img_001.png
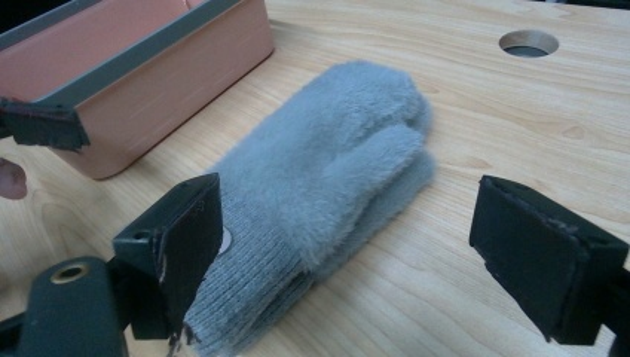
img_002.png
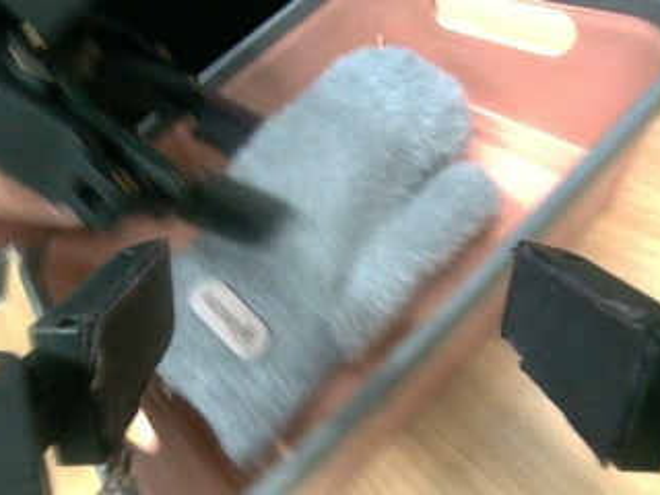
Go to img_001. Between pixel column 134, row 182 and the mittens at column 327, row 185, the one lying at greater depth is pixel column 134, row 182.
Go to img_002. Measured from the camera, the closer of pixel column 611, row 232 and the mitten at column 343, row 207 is the mitten at column 343, row 207.
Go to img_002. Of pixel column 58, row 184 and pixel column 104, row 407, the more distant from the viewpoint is pixel column 58, row 184.
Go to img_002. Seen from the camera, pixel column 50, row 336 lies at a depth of 6.0 centimetres.
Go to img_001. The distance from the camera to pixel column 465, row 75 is 29.6 centimetres.
